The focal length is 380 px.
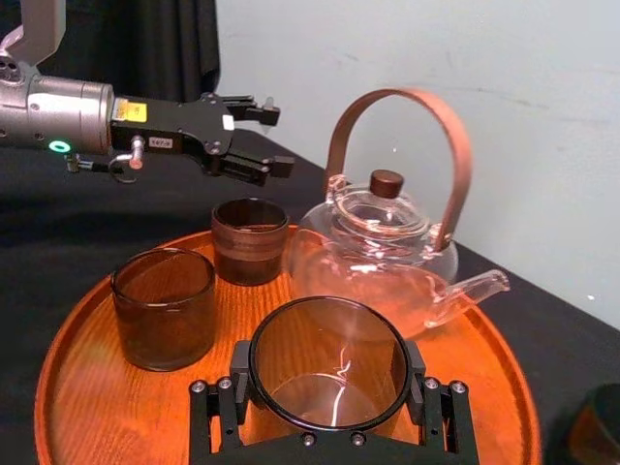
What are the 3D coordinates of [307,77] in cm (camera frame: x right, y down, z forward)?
(-0.8, -29.3, 69.1)

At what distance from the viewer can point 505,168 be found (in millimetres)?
443

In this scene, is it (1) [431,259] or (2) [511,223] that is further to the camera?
(2) [511,223]

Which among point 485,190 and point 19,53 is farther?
point 485,190

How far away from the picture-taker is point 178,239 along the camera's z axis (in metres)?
0.39

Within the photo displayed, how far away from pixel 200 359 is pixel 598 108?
42.1 cm

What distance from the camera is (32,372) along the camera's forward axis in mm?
252

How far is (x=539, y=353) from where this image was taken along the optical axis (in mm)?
328

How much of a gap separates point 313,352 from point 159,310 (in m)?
0.10

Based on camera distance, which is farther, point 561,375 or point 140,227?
point 140,227

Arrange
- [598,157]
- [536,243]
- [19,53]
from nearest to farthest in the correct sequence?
1. [19,53]
2. [598,157]
3. [536,243]

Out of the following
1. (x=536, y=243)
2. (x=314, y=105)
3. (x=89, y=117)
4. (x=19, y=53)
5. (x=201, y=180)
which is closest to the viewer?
(x=19, y=53)

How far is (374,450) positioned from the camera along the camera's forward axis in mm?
119

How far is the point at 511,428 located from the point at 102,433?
256mm

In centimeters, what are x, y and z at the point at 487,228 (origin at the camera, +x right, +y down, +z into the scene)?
(22.0, -1.3, 47.7)

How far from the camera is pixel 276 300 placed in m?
0.34

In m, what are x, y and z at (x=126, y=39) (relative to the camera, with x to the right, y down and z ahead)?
(-0.429, -0.461, 0.873)

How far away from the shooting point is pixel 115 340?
0.28 m

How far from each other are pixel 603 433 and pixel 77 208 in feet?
1.73

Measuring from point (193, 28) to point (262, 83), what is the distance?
240mm

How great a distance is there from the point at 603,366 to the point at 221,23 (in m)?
0.96

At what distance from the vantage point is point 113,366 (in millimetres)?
255

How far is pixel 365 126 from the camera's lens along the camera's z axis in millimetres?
606
